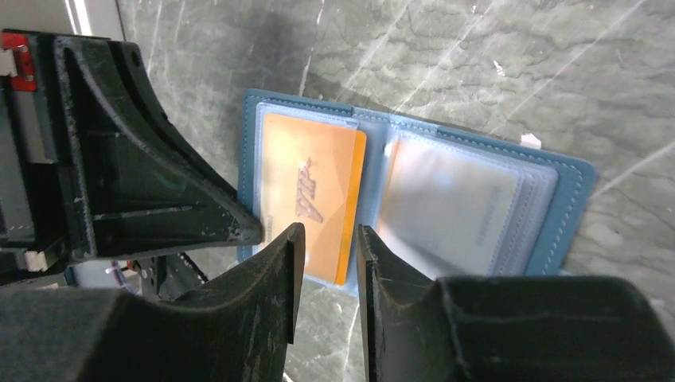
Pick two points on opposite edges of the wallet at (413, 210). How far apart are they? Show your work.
Real size: about 15.6 cm
Edge pixels: (239, 177), (570, 241)
Apparent size = sqrt((570 - 239)^2 + (241 - 177)^2) = 337 px
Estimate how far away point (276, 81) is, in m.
0.20
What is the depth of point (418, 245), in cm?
15.6
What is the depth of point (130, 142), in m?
0.16
